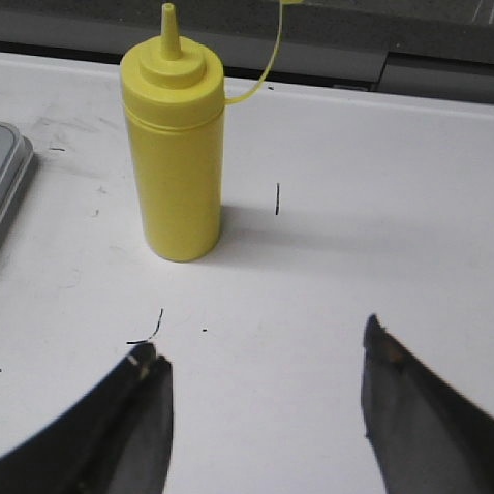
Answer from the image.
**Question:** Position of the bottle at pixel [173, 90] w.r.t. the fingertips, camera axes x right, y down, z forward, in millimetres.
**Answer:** (-49, -114, 171)

